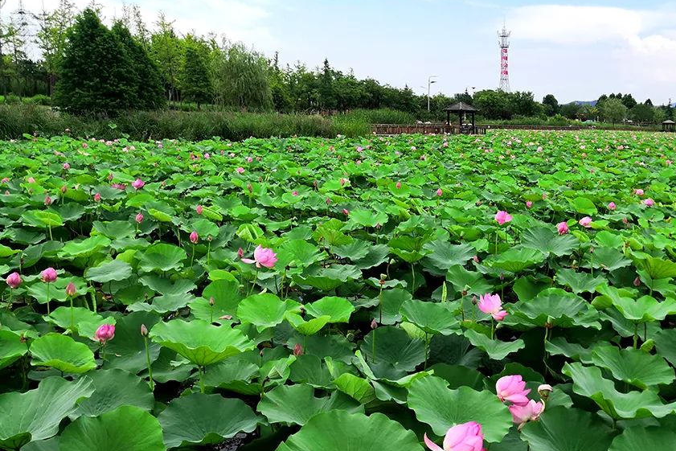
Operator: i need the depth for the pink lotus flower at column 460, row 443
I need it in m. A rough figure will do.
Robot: ~2.0m
